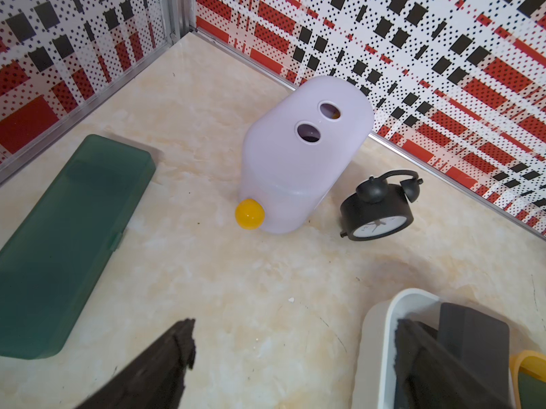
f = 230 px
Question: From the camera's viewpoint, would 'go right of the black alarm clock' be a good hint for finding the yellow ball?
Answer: no

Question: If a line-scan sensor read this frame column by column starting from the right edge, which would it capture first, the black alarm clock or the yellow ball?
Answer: the black alarm clock

